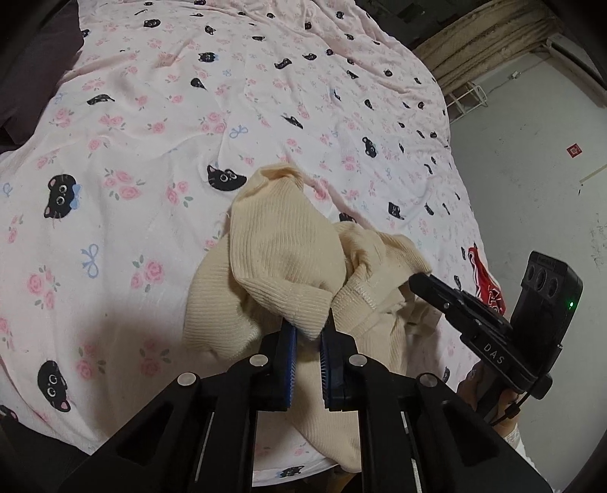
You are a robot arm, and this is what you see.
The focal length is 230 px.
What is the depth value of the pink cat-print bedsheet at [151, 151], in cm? 13cm.
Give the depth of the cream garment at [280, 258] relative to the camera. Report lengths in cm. 12cm.
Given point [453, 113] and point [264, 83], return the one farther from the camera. Point [453, 113].
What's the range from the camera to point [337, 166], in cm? 26cm.
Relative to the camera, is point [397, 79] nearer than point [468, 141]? Yes.
